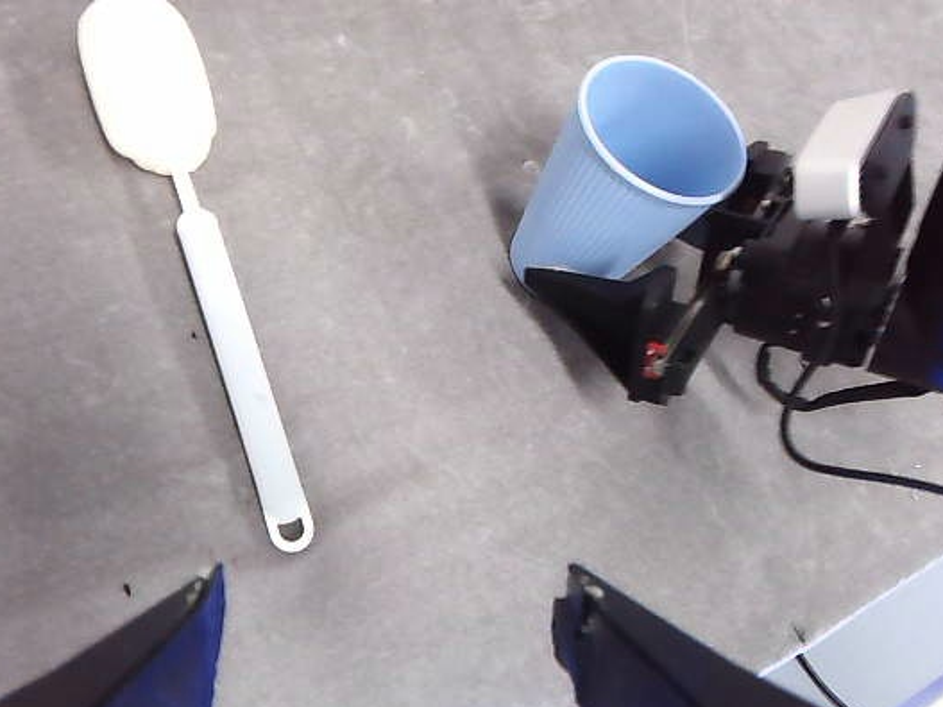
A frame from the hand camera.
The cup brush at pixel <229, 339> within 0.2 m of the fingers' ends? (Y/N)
N
